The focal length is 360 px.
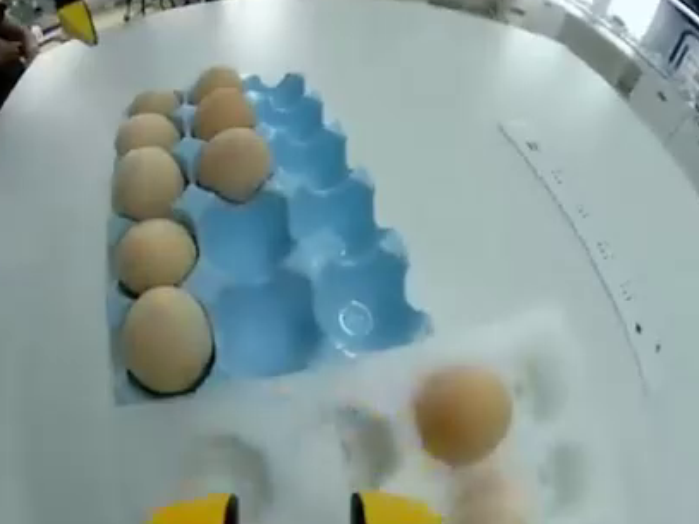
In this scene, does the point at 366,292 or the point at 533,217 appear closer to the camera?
the point at 366,292

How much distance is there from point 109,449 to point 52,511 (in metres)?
0.052

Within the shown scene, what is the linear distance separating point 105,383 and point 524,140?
0.404 m

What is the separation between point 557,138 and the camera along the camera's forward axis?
0.357 meters

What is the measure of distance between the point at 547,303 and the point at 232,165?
0.684ft

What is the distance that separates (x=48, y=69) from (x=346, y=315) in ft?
1.837

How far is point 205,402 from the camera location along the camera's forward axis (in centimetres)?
12.3

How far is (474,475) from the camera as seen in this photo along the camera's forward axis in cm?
12.1

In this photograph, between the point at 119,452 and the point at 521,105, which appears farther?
the point at 521,105

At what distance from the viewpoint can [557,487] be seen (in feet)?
0.422

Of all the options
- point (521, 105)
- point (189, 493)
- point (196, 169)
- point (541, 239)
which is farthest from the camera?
point (521, 105)

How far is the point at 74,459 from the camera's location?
118 millimetres

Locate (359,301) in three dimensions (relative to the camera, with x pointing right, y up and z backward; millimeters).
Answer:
(5, -18, -169)

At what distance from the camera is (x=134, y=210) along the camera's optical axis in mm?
159

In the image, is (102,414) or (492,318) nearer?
(102,414)

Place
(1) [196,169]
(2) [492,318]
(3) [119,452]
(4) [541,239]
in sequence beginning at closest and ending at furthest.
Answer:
1. (3) [119,452]
2. (1) [196,169]
3. (2) [492,318]
4. (4) [541,239]

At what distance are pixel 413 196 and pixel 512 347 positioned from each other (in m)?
0.124

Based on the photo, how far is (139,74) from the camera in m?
0.310

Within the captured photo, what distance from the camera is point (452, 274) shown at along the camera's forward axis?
214 mm

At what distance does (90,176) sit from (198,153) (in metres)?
0.113

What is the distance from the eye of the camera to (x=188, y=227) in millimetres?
164

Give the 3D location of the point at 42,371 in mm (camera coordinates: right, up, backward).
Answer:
(-167, -53, -138)

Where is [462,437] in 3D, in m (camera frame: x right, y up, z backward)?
(0.045, -0.064, -0.121)
